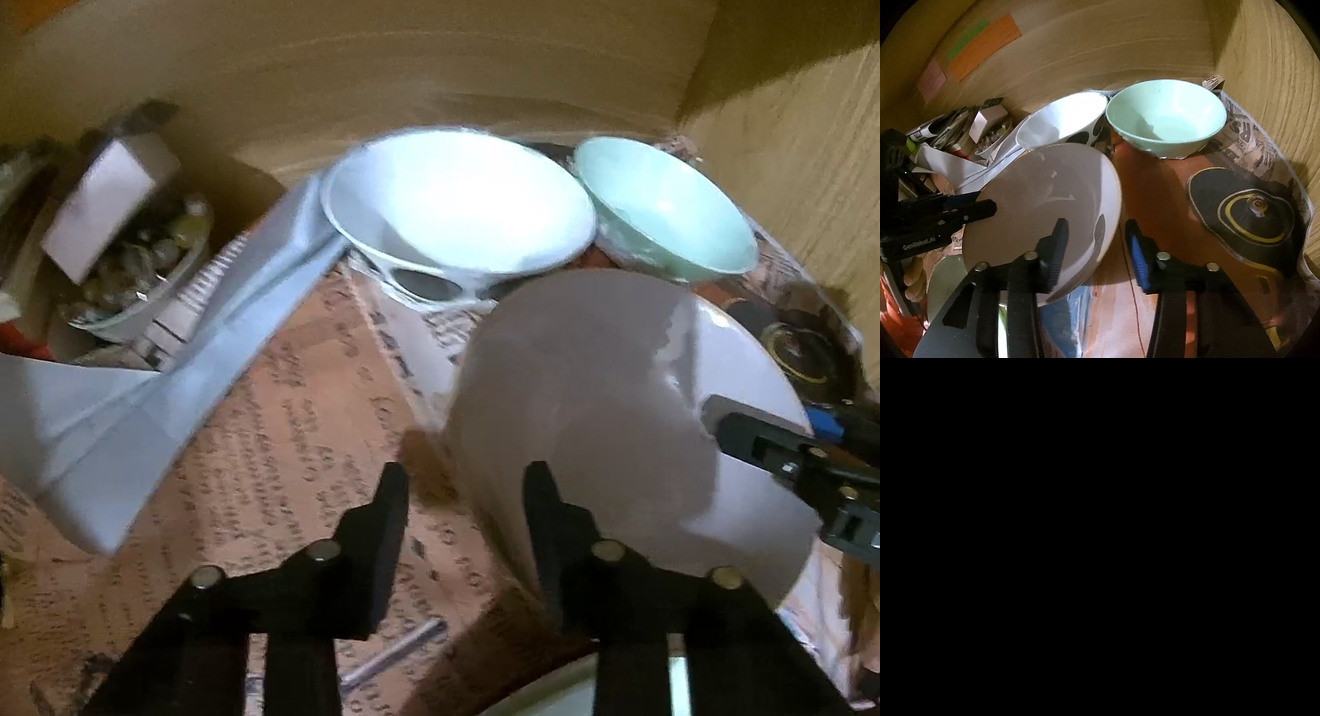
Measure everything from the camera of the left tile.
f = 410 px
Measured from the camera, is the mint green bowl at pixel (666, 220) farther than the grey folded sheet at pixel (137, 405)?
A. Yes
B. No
A
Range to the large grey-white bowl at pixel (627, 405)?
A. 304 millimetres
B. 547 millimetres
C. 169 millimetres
C
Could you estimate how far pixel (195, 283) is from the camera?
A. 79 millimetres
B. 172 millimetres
B
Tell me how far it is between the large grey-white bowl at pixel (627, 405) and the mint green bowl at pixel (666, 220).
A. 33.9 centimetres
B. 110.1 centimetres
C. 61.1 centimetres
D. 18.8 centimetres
D
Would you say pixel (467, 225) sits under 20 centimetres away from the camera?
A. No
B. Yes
A
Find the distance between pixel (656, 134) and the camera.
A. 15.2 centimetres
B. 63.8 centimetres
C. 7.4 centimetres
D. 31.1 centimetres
D
